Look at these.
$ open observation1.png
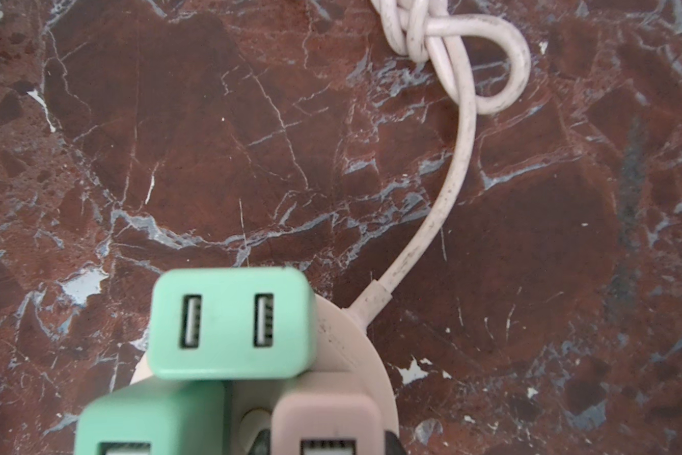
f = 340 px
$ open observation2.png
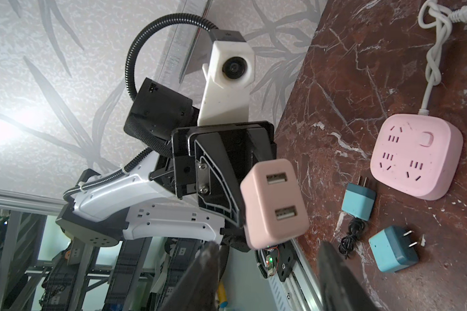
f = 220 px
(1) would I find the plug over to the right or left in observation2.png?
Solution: right
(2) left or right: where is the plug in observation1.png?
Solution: left
